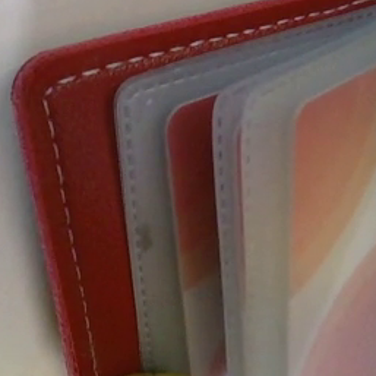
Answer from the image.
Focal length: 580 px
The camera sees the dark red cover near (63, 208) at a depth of 71 mm.
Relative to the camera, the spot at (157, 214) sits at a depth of 77 mm.
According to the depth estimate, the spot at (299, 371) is 94 mm from the camera.
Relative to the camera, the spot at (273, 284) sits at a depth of 80 mm.
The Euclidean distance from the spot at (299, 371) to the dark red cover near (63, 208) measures 48 mm.
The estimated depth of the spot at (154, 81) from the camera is 70 mm.
